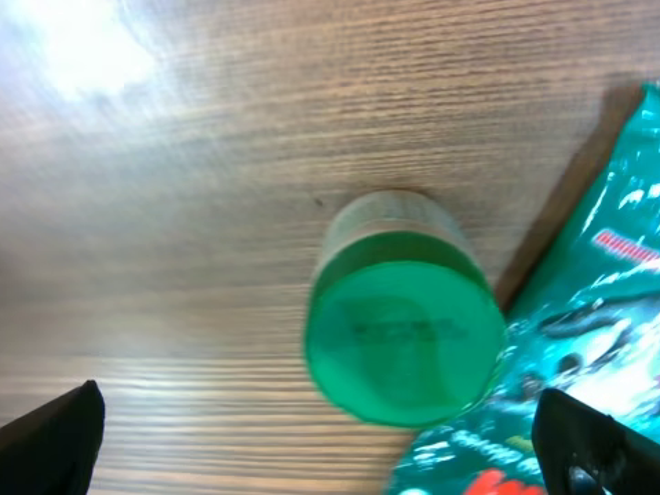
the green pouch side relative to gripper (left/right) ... right
